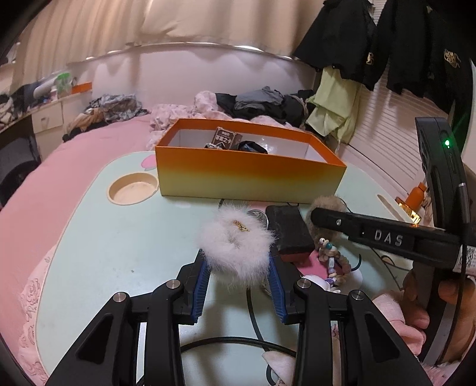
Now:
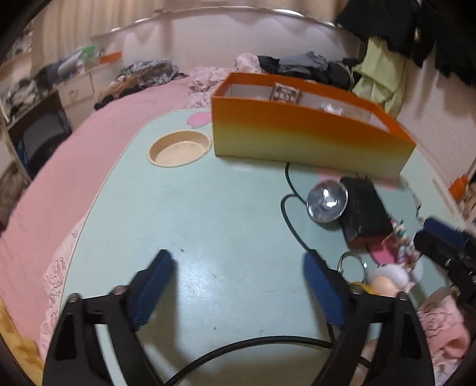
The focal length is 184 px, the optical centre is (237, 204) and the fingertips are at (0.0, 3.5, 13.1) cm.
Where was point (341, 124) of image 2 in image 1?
[269, 162]
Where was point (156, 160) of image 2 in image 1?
[114, 198]
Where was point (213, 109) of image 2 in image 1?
[157, 157]
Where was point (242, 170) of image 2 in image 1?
[183, 207]
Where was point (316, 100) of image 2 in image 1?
[254, 140]
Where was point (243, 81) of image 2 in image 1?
[190, 126]
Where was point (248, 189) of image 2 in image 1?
[186, 223]
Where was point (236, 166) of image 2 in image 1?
[178, 203]
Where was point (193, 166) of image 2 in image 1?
[144, 204]
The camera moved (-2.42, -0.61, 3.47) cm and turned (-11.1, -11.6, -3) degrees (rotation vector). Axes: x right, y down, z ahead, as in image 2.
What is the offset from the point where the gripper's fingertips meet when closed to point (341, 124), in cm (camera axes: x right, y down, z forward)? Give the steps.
Match in image 1: (269, 162)
Lens distortion: too large to triangulate
Estimated depth ~ 13.5 cm
Right of the camera ~ 9.4 cm
Down from the camera ~ -7.2 cm
From the fingertips = (right, down, depth) - fingertips = (9.4, -7.2, 13.5) - (0.0, 3.5, 13.1) = (9.4, -10.7, 0.4) cm
Between the fingers? no
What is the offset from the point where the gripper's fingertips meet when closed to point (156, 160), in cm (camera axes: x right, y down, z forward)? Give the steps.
Match in image 1: (114, 198)
Lens distortion: too large to triangulate
Estimated depth ~ 19.1 cm
Right of the camera ~ -9.3 cm
Down from the camera ~ -5.0 cm
From the fingertips = (right, down, depth) - fingertips = (-9.3, -5.0, 19.1) - (0.0, 3.5, 13.1) = (-9.3, -8.5, 6.0) cm
Between the fingers? no
